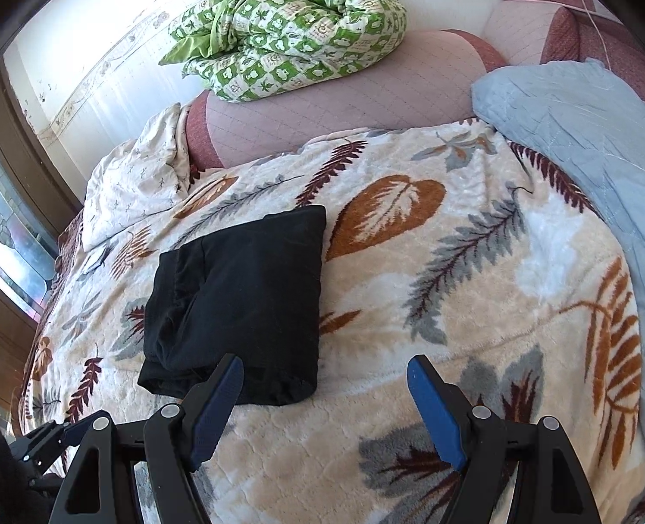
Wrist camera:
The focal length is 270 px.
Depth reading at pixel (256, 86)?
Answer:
0.414 meters
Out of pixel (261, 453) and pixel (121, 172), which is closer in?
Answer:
pixel (261, 453)
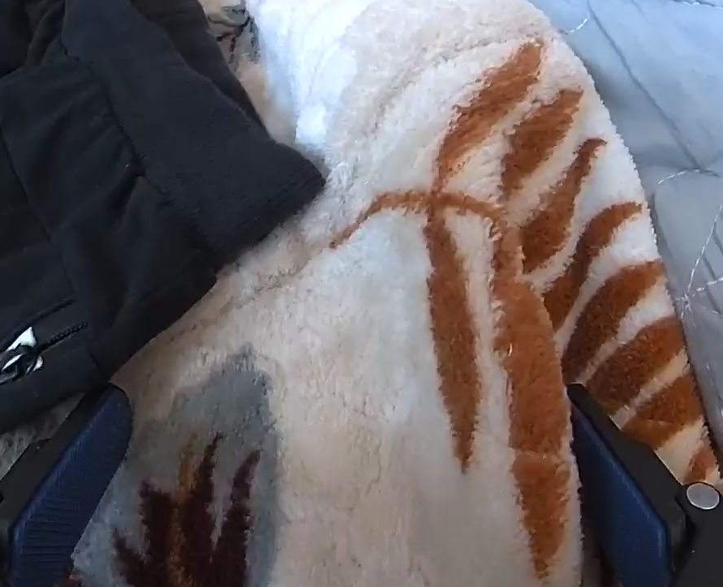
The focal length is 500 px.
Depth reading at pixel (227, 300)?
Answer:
0.105 meters
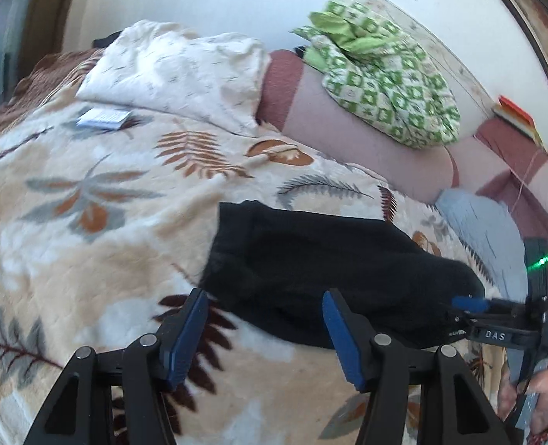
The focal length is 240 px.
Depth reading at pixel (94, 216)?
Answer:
0.178 meters
